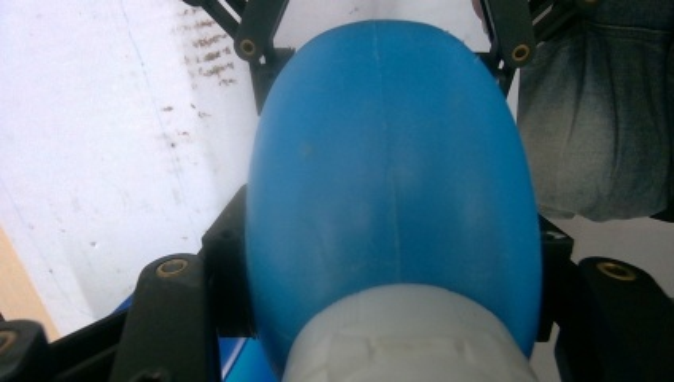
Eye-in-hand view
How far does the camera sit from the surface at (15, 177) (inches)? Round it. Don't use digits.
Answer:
Thirteen inches.
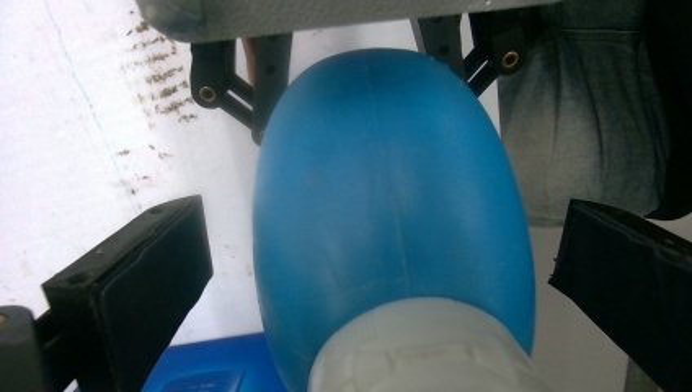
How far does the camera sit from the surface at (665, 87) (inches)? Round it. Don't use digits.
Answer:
Thirteen inches.
